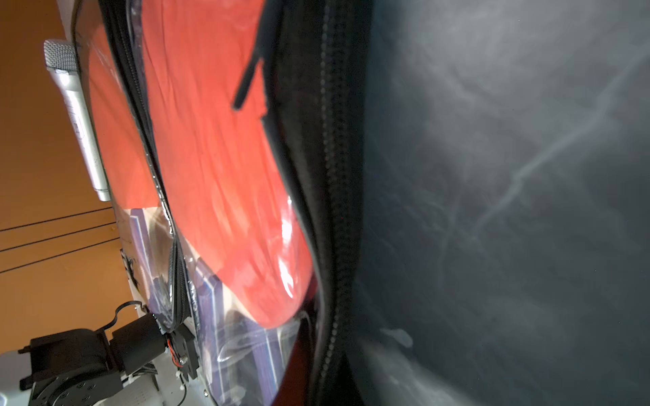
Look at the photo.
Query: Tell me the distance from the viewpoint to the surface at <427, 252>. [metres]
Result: 0.078 m
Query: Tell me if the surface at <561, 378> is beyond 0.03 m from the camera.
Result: yes
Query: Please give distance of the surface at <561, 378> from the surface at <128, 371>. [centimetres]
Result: 45.7 cm
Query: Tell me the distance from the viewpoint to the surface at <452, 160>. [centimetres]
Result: 6.6 cm
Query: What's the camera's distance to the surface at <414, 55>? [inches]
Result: 2.6 in
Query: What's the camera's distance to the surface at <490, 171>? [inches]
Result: 2.4 in
